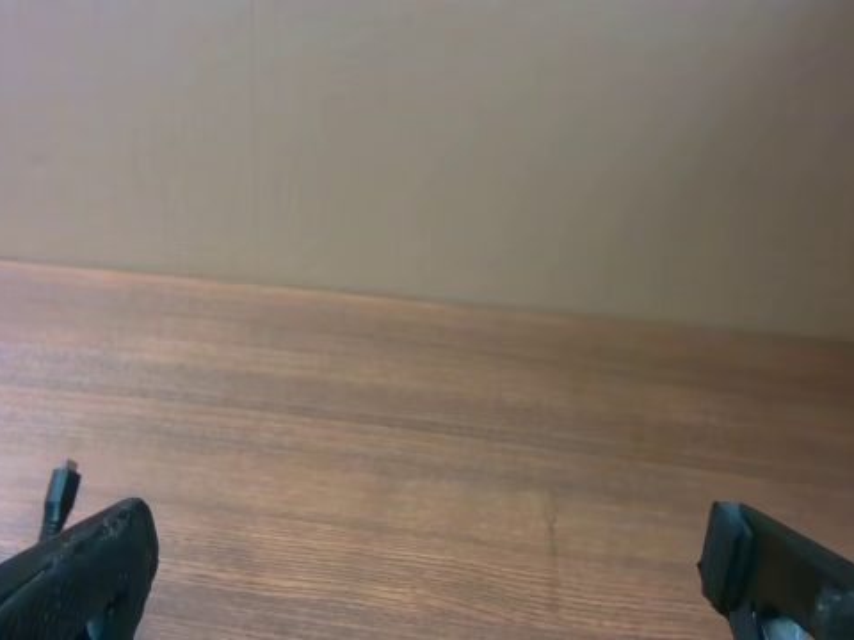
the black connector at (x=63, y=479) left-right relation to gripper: Left
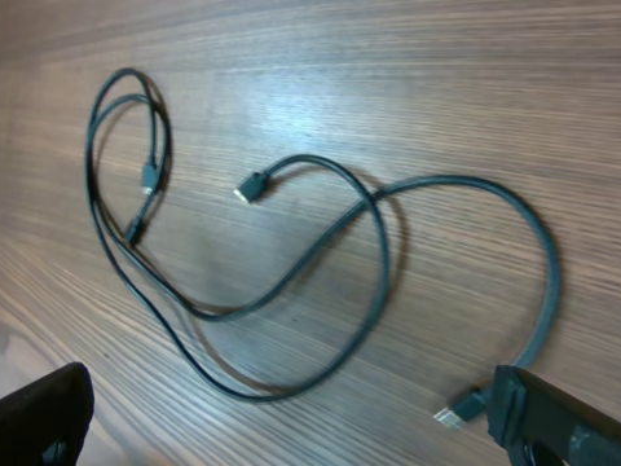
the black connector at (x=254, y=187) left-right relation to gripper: Left
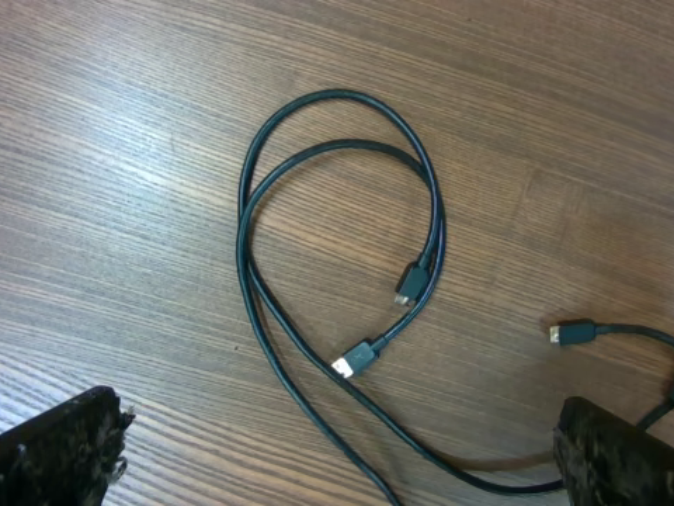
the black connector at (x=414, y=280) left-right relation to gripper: Right
